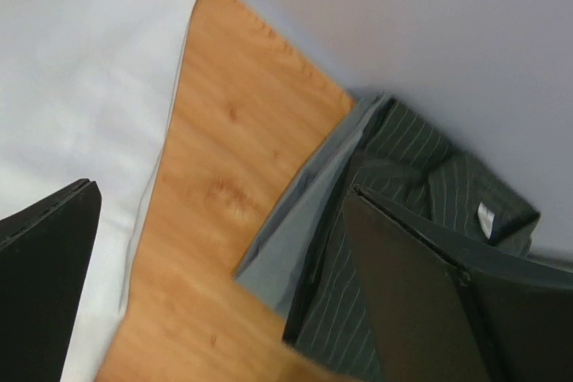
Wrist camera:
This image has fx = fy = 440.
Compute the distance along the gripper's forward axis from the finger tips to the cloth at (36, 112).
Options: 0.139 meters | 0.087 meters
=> 0.139 meters
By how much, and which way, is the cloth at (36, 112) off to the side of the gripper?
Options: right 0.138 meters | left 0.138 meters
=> left 0.138 meters
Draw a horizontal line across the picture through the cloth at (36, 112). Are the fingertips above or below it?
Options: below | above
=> below
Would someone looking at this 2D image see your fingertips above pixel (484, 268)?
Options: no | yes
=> yes
